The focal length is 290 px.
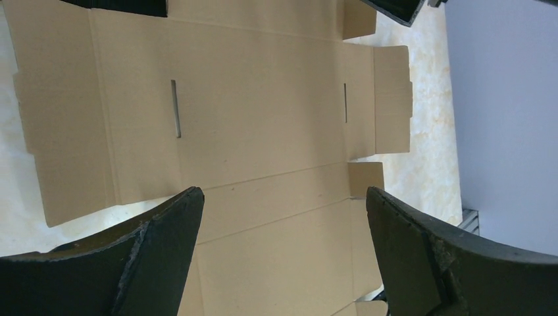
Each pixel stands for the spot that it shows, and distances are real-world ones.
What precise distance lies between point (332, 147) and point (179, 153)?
0.225 meters

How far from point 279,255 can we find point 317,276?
86mm

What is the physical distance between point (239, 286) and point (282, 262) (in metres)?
0.066

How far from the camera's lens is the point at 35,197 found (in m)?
0.238

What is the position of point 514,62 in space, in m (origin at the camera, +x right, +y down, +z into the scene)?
(0.486, -0.201, 0.590)

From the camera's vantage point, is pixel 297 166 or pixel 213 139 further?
pixel 297 166

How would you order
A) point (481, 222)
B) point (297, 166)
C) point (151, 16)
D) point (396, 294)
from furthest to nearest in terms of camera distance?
point (481, 222) > point (297, 166) > point (151, 16) > point (396, 294)

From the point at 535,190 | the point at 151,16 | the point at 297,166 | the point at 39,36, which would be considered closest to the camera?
the point at 39,36

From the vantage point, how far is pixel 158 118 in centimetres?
28.9

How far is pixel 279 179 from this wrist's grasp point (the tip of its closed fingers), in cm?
22.9

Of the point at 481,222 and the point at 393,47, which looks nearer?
the point at 393,47

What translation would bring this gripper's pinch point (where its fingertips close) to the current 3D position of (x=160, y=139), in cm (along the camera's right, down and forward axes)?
(-12.7, -3.9, 14.2)

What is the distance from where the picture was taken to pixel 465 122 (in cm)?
69.8

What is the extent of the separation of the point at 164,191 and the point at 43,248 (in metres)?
0.108

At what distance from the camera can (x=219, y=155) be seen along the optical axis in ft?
1.080

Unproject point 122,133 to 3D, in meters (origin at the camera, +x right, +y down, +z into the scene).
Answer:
(-0.155, -0.023, 0.271)

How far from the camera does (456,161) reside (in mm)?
666

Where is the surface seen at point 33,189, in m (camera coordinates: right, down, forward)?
(-0.211, 0.026, 0.237)

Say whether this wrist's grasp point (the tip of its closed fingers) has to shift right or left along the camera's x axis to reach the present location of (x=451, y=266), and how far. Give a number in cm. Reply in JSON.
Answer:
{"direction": "right", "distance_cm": 4.5}

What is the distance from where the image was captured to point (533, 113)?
0.589 m

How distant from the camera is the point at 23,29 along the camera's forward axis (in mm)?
229

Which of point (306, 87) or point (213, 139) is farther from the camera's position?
point (306, 87)

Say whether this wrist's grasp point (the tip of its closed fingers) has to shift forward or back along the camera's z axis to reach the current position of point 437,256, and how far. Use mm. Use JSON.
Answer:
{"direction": "back", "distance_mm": 68}

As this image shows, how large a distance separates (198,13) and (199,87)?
3.10 inches

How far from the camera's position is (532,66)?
57.1 centimetres

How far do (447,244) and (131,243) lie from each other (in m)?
0.088

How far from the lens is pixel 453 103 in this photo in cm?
64.3
